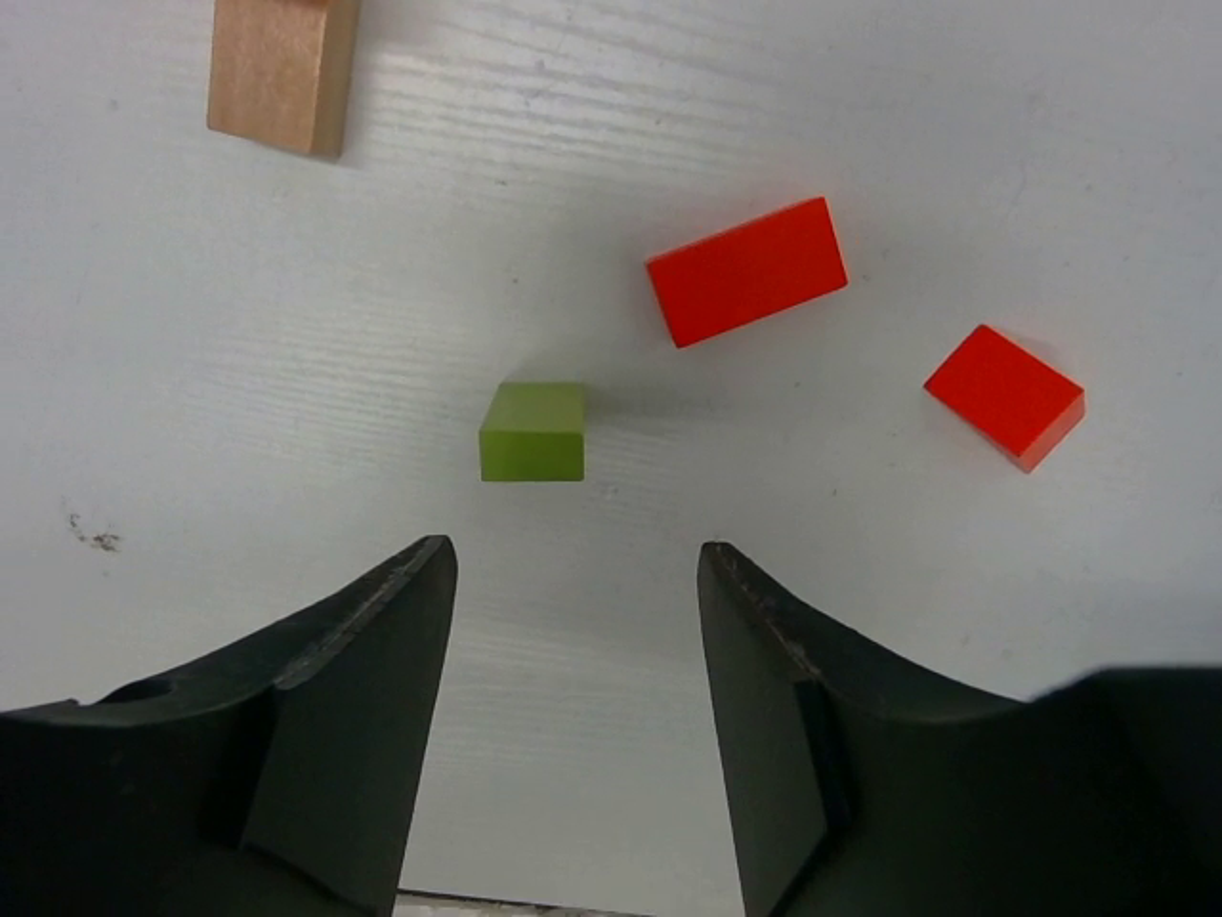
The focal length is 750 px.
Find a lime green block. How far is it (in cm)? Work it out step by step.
Position in the image: (535, 430)
Opposite edges: (480, 431), (585, 431)
Apparent span = 585 − 480 = 105 px
Actual span ≈ 2.5 cm
Depth = focal length × actual span ÷ apparent span = 750 × 2.5 ÷ 105 = 17.9 cm
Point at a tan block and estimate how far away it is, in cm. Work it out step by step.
Position in the image: (285, 71)
Opposite edges: (211, 70), (350, 80)
Apparent span = √((350 − 211)² + (80 − 70)²) = 139 px
Actual span ≈ 3.2 cm
Depth = focal length × actual span ÷ apparent span = 750 × 3.2 ÷ 139 = 17.3 cm
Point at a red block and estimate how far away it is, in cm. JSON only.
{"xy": [745, 272], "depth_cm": 19.9}
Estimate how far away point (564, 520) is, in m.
0.238
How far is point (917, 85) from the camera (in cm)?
19.6
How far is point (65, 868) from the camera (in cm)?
4.9
